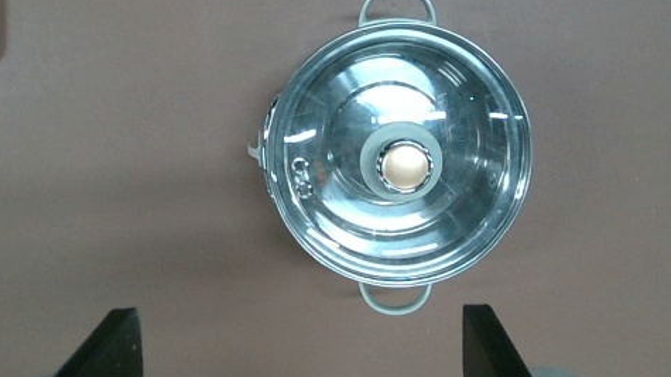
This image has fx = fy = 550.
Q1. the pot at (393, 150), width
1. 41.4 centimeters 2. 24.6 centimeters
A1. 2

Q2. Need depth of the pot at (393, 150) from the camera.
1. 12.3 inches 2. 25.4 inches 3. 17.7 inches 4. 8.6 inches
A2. 3

